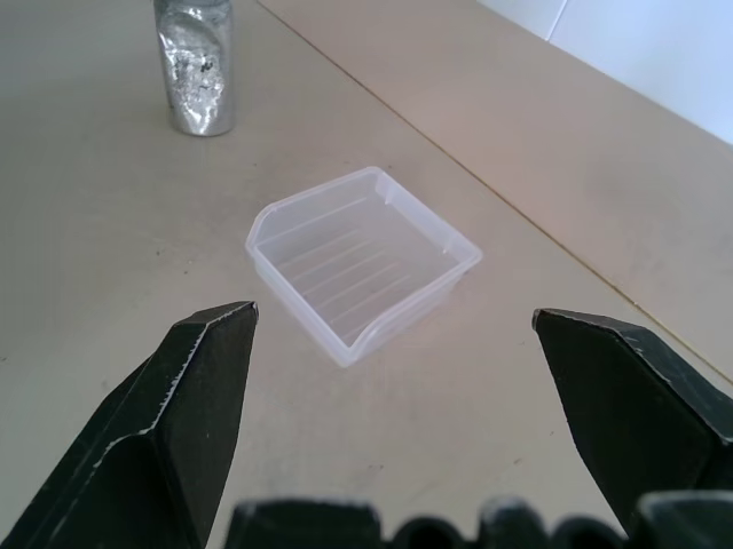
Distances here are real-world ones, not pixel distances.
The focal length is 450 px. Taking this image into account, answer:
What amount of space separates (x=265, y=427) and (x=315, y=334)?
0.202 ft

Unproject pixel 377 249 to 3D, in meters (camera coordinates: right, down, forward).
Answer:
(0.012, -0.017, 0.319)

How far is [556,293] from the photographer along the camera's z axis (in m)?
0.33

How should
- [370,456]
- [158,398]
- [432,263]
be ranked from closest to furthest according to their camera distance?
1. [158,398]
2. [370,456]
3. [432,263]

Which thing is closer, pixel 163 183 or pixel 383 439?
pixel 383 439

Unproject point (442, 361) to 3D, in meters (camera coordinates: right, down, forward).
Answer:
(0.050, 0.053, 0.269)

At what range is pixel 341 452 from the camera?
0.22 metres

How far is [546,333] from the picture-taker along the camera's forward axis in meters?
0.10

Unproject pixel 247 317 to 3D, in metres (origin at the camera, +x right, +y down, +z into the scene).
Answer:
(-0.025, 0.010, 0.099)

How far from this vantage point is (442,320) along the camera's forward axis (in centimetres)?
29.0

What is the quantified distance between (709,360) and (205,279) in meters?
0.35

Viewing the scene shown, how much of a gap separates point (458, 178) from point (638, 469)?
0.36m

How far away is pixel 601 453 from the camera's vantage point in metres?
0.08

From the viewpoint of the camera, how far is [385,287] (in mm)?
298

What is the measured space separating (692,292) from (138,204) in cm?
43.5

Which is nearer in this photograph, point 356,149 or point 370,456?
point 370,456

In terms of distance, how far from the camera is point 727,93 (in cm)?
54.1

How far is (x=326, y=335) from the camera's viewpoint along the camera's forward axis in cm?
26.0

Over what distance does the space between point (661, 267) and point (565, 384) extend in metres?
0.36

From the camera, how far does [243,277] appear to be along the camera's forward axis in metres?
0.28

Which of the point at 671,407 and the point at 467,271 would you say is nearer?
the point at 671,407

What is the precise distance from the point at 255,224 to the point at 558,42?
60.0 centimetres

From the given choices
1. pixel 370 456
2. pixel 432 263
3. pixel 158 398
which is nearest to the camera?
pixel 158 398
